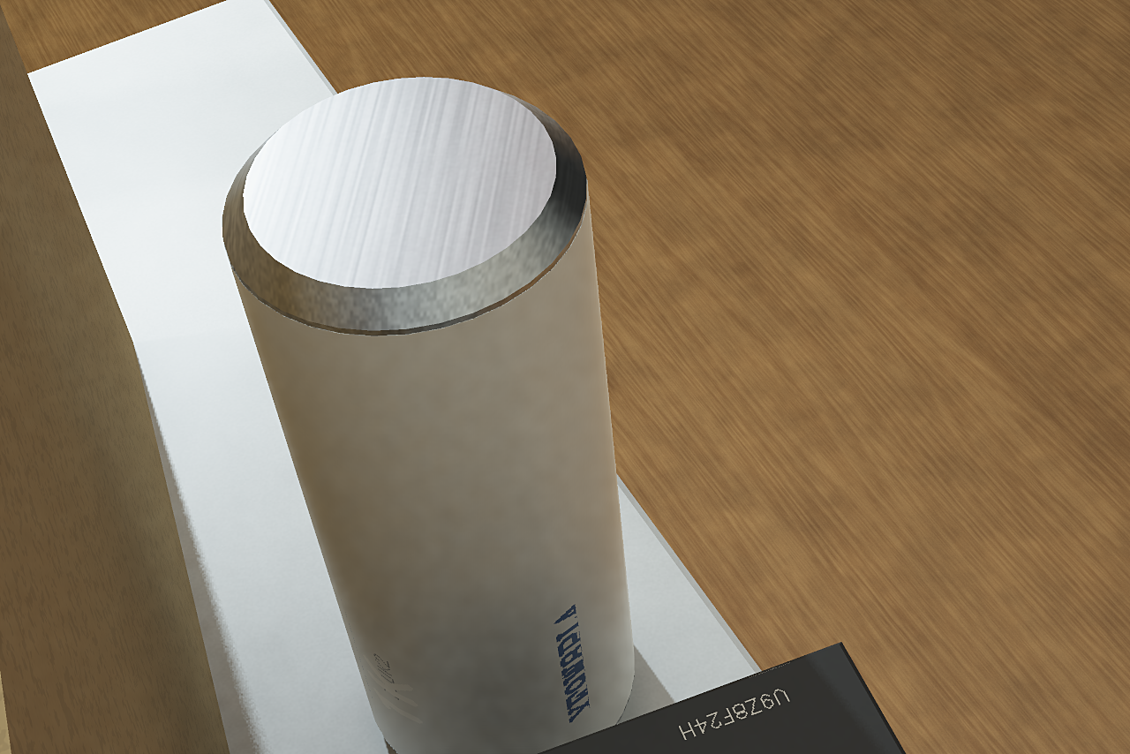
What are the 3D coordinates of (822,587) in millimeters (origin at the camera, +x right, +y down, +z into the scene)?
(200, 164, 1343)

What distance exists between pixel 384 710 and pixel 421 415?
9.4cm

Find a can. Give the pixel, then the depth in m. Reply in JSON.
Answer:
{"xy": [446, 405], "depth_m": 0.244}

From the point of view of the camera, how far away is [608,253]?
1.612m

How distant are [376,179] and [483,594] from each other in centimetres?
7.2

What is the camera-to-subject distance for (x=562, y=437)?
0.262 meters

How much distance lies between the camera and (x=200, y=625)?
361 millimetres

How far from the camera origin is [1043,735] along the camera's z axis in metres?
1.242

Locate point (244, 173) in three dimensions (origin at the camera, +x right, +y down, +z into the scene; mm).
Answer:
(-47, -30, 251)

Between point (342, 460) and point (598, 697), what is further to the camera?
point (598, 697)

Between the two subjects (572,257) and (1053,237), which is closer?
(572,257)

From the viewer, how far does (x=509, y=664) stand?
11.58 inches

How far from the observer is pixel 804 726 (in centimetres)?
25.1

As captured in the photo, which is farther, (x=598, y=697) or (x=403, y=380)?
(x=598, y=697)

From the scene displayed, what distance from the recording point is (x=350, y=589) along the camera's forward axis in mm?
289

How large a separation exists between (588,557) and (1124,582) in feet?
3.692

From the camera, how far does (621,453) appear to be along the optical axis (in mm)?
1450

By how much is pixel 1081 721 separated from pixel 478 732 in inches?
40.60
